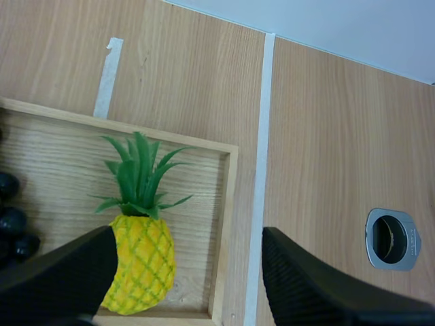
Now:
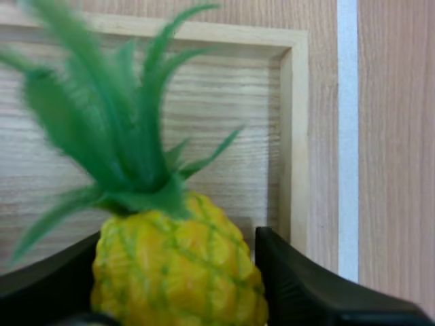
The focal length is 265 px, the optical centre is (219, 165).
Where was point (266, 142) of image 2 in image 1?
[214, 196]
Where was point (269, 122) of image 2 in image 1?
[216, 186]
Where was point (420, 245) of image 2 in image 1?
hidden
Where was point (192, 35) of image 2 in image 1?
[183, 141]
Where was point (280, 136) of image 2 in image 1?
[221, 194]
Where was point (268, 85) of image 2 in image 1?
[218, 167]
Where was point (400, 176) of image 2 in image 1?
[285, 224]
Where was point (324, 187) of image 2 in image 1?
[243, 225]
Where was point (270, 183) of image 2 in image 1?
[213, 219]
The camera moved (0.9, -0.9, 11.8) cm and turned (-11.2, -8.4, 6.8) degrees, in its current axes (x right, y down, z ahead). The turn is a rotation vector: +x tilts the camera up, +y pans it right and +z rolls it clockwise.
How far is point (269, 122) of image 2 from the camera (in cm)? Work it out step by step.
Same point in image 1: (216, 186)
Lens distortion: small
Corrected for the turn = (216, 186) rotated by (11.2, 8.4, -6.8) degrees = (255, 132)
Shift in x = 255 − 269 = -14 px
Pixels from centre = 255 − 219 = 36 px
Depth = (focal length × move right − pixels from centre × move ahead) / shift = (265 × 0.9 − 36 × 11.8) / (-14) = (238.5 − 424.8) / (-14) = -186.3 / (-14) = 13.3 cm
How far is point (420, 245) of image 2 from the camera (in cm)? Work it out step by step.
Same point in image 1: hidden, so can't triangulate
Depth ≈ 15.1 cm
